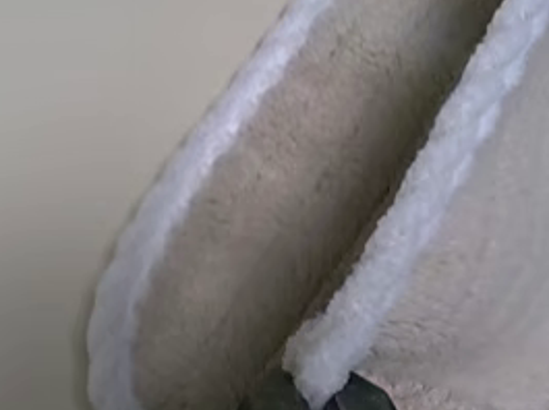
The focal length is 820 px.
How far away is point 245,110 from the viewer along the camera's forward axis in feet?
0.659

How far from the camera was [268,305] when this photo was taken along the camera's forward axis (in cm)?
17.8

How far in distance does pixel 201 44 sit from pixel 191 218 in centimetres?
4.8

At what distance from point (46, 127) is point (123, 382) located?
6.7cm

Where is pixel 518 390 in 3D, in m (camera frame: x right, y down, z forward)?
(0.048, 0.037, 0.161)

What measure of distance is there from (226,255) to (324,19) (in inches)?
2.68

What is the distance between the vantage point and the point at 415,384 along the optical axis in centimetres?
15.5

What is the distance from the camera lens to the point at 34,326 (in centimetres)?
18.1

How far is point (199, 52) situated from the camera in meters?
0.209

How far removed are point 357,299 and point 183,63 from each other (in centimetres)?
10.7

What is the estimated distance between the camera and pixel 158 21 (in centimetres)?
21.2

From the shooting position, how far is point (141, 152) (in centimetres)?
19.8

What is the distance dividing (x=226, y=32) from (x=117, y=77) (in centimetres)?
3.0

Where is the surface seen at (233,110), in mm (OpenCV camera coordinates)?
(-10, -22, 201)

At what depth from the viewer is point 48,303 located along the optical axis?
18.3 centimetres

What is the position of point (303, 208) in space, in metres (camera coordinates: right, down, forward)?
(0.006, 0.001, 0.188)

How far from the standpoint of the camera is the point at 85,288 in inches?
7.26

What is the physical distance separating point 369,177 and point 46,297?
0.079 m
